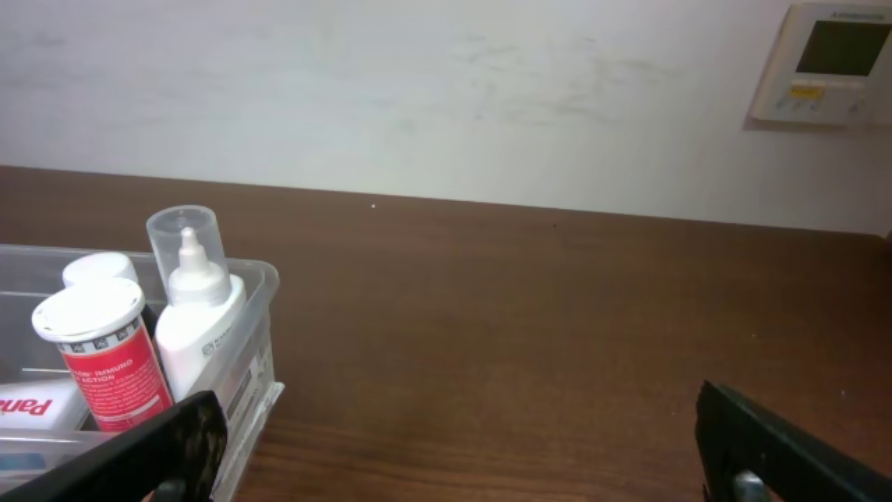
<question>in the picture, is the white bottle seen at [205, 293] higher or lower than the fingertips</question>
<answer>higher</answer>
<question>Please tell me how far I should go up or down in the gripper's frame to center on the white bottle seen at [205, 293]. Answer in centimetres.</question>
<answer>down: 4.5</answer>
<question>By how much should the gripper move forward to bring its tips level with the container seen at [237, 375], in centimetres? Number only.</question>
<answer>11.0</answer>
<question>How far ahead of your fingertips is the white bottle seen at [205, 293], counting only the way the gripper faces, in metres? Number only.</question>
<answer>0.127</answer>
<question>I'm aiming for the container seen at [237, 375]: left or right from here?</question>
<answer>left</answer>
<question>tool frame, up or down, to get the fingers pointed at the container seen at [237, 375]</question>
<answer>down</answer>
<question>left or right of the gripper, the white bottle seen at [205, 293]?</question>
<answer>left</answer>
